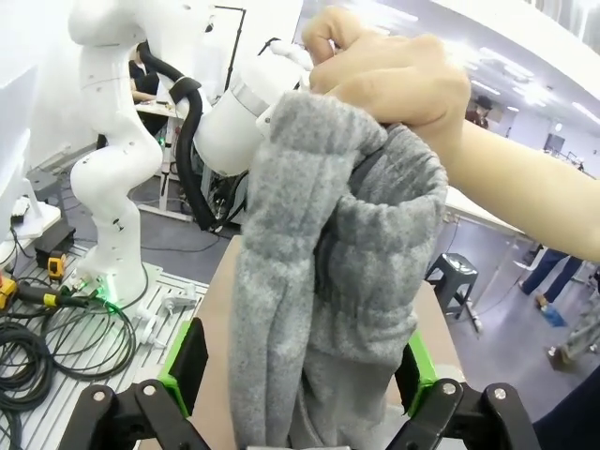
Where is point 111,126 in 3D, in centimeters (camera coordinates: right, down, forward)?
(-38.7, -22.0, 59.5)

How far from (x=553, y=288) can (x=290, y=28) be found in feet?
12.890

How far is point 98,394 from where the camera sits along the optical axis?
0.261 ft

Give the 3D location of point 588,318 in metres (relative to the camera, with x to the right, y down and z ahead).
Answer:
(2.192, 0.642, 1.858)

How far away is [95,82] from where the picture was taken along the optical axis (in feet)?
1.764

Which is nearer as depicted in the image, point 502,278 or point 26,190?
point 26,190

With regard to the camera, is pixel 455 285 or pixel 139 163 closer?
pixel 139 163

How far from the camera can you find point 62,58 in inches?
88.31

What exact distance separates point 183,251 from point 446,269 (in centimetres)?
179.9

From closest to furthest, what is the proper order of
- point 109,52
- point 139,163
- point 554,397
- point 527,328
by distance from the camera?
point 109,52
point 139,163
point 554,397
point 527,328

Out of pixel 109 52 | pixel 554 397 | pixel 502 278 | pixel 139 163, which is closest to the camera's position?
pixel 109 52

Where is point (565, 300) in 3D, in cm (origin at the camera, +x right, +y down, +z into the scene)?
(306.6, 76.7, 302.5)

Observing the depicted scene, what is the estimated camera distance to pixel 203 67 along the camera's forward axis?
224.8cm

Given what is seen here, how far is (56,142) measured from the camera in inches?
104.54

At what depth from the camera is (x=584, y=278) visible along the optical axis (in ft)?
11.527

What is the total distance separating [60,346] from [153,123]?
2025 millimetres

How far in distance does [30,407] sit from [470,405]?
2.401 feet

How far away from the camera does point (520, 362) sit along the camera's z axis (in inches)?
78.95

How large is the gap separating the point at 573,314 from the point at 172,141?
4226mm

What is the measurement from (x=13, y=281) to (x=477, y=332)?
2655 mm

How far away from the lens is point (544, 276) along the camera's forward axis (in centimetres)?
271.6

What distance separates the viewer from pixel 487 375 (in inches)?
72.64

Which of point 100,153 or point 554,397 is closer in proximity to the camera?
point 100,153
